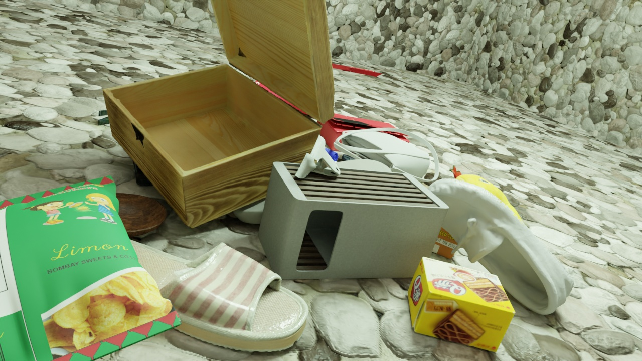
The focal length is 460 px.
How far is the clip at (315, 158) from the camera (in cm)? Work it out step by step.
Opposite edges: (295, 174), (340, 174)
True size across the line of sight ≈ 6.2 cm
Apparent size = 340 - 295 = 45 px
Distance = focal length × true size / apparent size = 460 × 6.2 / 45 = 63.4 cm
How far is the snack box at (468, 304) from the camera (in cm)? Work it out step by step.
Opposite edges: (407, 291), (512, 318)
True size across the line of sight ≈ 13.6 cm
Apparent size = √((512 - 407)² + (318 - 291)²) = 108 px
Distance = focal length × true size / apparent size = 460 × 13.6 / 108 = 57.9 cm
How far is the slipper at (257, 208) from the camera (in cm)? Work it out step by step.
Opposite edges: (237, 218), (377, 162)
True size across the line of sight ≈ 24.5 cm
Apparent size = √((377 - 237)² + (218 - 162)²) = 151 px
Distance = focal length × true size / apparent size = 460 × 24.5 / 151 = 74.6 cm
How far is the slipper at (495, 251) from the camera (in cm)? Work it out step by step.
Opposite edges: (429, 185), (567, 298)
True size across the line of sight ≈ 26.0 cm
Apparent size = √((567 - 429)² + (298 - 185)²) = 178 px
Distance = focal length × true size / apparent size = 460 × 26.0 / 178 = 67.2 cm
